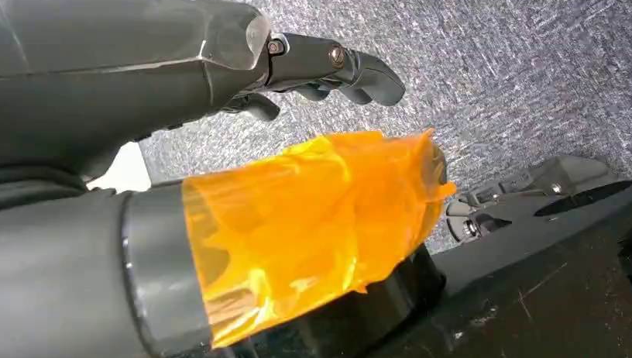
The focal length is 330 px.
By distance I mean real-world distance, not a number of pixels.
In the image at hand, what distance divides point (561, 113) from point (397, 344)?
0.40 m

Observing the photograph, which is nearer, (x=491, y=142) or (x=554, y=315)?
(x=554, y=315)

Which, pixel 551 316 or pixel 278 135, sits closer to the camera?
pixel 551 316

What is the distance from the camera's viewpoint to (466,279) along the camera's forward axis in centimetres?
9.6

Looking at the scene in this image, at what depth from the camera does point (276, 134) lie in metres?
0.63

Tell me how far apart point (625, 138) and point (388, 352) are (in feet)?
1.33

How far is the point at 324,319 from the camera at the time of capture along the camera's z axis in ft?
0.24

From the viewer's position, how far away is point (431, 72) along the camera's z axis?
444 mm

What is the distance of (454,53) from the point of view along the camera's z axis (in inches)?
16.68

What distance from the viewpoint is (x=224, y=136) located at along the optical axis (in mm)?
717

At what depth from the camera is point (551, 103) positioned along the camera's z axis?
0.37 m

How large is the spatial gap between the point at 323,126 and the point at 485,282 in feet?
1.60

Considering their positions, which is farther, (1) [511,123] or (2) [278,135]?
(2) [278,135]

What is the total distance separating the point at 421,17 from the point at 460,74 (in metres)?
0.10

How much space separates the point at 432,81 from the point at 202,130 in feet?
1.71

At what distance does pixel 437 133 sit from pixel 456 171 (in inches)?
2.25

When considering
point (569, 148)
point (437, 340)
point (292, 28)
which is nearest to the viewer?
point (437, 340)

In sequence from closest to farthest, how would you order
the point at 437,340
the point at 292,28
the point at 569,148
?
the point at 437,340 < the point at 569,148 < the point at 292,28

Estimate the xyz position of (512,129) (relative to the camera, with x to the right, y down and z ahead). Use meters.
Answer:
(0.236, -0.059, 0.394)

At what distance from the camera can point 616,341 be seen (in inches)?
3.57

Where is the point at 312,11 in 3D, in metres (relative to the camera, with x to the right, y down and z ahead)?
(-0.006, -0.274, 0.543)

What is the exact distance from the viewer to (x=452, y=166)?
0.44 metres

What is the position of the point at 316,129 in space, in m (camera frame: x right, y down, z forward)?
(0.001, -0.086, 0.573)
